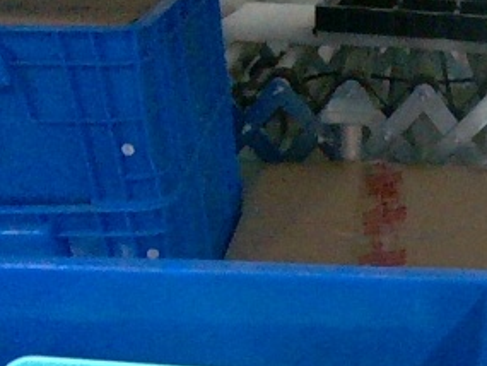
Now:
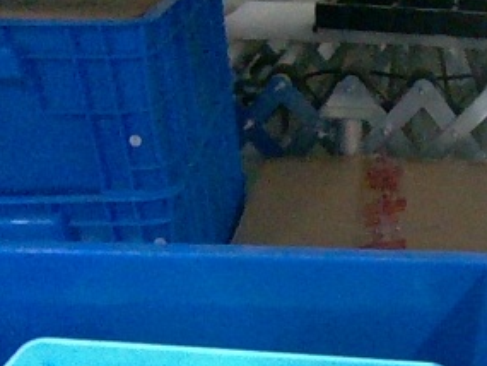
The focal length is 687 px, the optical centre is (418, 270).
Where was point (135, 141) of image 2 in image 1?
[128, 149]
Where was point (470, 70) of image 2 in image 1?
[472, 74]
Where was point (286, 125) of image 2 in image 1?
[284, 129]
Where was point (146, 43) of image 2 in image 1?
[139, 50]
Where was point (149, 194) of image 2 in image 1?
[142, 204]
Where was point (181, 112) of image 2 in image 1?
[176, 119]
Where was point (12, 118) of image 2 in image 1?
[1, 126]
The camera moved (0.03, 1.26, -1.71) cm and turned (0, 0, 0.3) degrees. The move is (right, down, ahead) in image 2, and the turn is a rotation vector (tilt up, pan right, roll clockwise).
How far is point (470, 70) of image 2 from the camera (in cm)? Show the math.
Match in image 1: (472, 74)
Lens distortion: small
Corrected for the turn = (472, 74) rotated by (0, 0, -0.3) degrees = (471, 74)
Shift in y = 74 − 70 = 4 px, too small to triangulate
Depth by eye ≈ 116.4 cm
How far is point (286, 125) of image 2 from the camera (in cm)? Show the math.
Match in image 1: (284, 129)
Lens distortion: small
Corrected for the turn = (284, 129) rotated by (0, 0, -0.3) degrees = (283, 130)
Shift in y = 130 − 125 = 5 px, too small to triangulate
Depth by eye ≈ 113.1 cm
